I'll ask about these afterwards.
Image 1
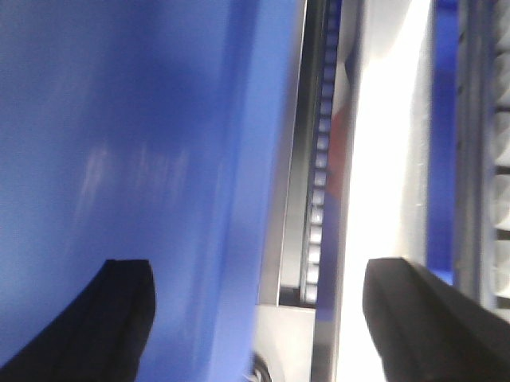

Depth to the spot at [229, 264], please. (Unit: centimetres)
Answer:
17
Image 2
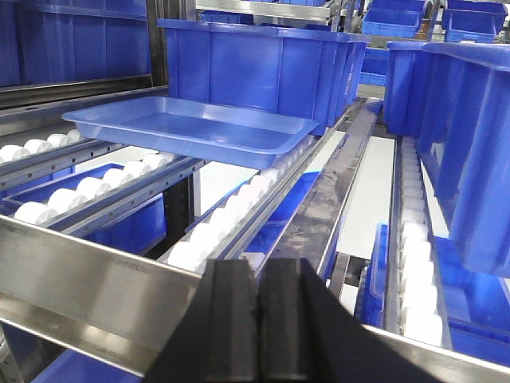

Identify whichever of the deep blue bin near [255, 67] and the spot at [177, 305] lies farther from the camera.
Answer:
deep blue bin near [255, 67]
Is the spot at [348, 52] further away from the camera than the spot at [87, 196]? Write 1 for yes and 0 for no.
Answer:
1
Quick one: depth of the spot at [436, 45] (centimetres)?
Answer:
59
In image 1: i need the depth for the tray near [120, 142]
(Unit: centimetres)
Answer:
25
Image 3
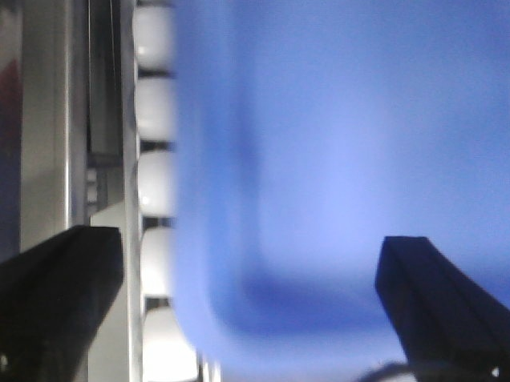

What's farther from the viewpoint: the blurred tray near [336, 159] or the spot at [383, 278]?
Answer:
blurred tray near [336, 159]
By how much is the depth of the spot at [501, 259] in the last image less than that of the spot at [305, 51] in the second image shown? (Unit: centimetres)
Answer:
43
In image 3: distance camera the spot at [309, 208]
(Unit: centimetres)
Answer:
23
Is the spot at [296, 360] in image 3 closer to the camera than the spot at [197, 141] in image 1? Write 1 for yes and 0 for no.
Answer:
1
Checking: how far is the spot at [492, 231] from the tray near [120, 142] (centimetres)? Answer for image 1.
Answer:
23
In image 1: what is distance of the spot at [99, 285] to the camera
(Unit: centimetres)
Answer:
9
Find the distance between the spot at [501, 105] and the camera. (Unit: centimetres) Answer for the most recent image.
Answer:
24
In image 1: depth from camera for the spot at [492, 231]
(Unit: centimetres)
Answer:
22
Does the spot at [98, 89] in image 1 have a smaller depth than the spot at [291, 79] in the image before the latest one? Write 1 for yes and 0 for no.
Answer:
1
